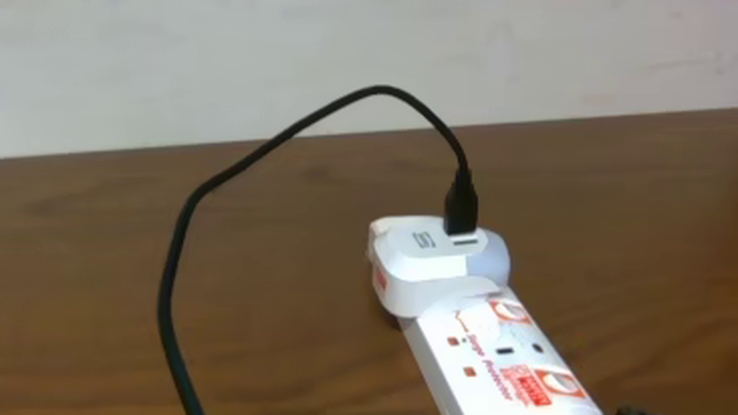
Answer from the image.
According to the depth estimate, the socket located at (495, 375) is 31.7 cm from the camera.
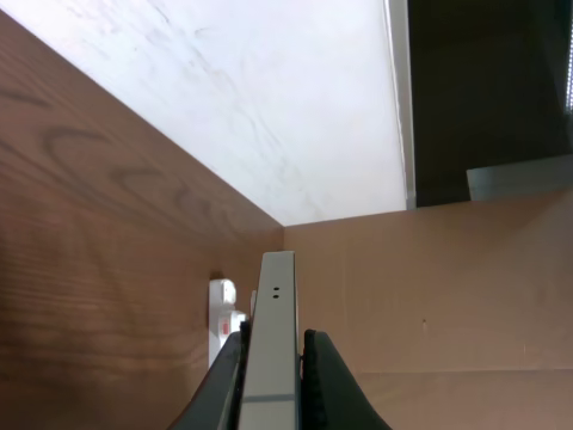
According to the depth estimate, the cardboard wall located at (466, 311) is 92.7 cm from the camera.
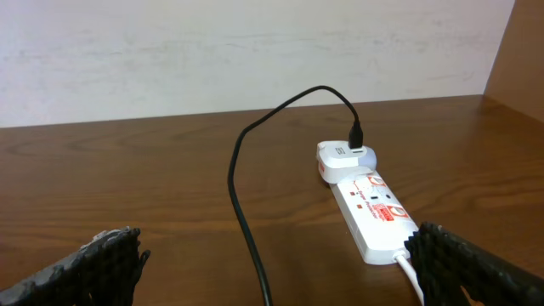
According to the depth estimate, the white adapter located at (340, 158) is 34.6 cm from the camera.
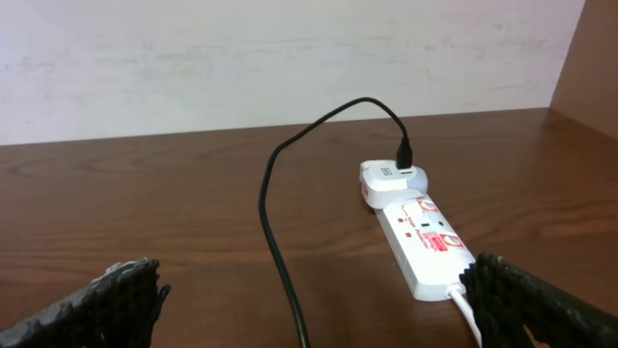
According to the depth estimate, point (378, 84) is 59.9 cm from the camera.
